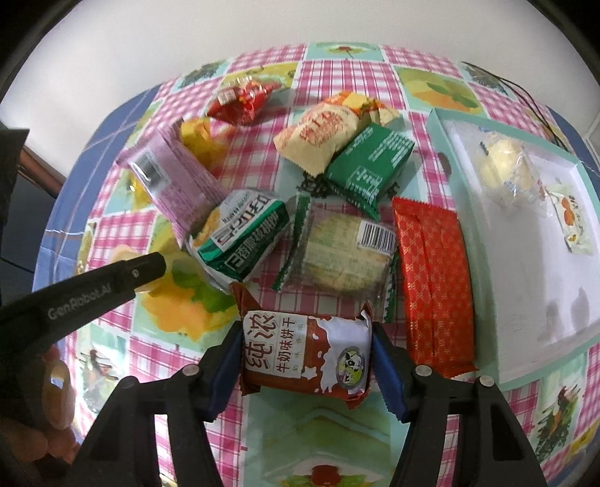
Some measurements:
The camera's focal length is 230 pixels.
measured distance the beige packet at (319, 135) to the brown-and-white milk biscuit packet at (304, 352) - 6 inches.
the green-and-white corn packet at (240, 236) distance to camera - 5 inches.
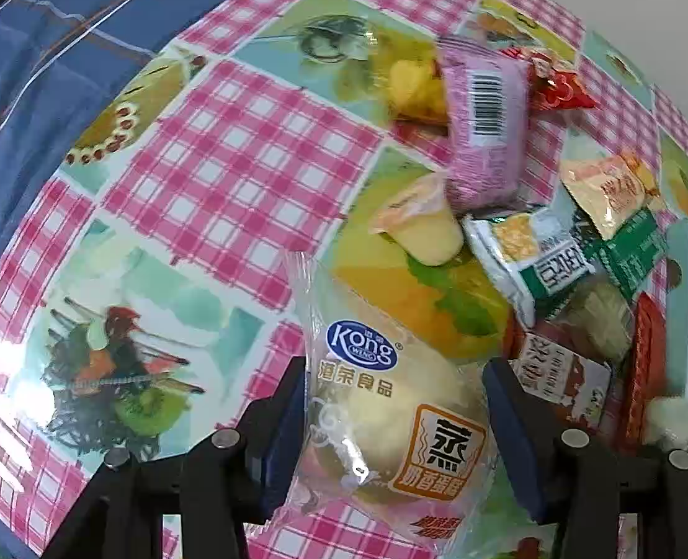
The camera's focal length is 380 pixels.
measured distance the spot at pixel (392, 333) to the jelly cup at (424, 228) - 3 inches.
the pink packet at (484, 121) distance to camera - 7 inches.
